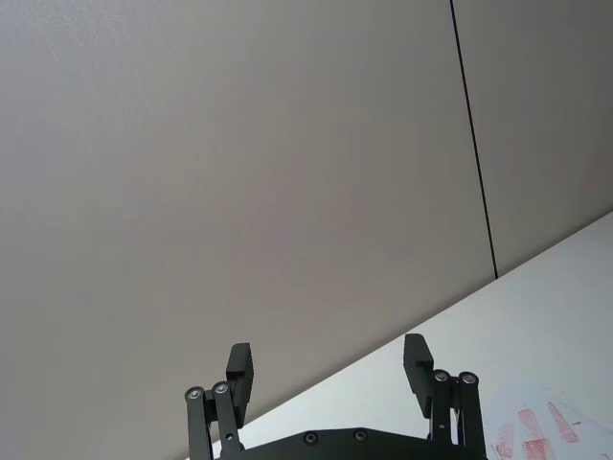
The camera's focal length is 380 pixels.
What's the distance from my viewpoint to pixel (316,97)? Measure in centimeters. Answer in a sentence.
Pixel (316,97) sits 42.0 centimeters from the camera.
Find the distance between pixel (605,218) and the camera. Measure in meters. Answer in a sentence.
Seen from the camera, pixel (605,218) lies at a depth of 0.568 meters.
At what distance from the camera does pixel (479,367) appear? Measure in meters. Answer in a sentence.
The distance between the lens and pixel (479,367) is 0.362 meters.
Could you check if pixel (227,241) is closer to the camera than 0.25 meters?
nope
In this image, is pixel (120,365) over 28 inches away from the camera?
nope
